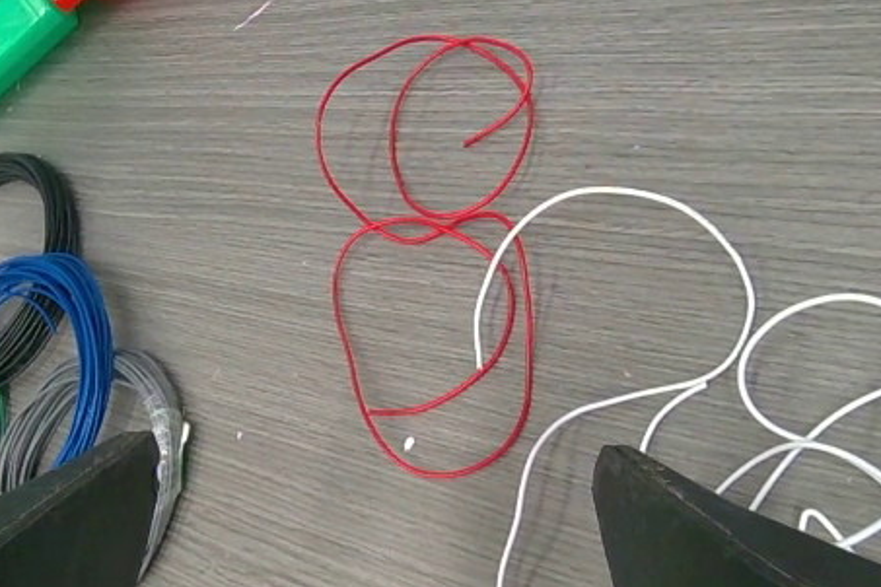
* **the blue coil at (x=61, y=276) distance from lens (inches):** 14.2
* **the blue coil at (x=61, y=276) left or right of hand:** left
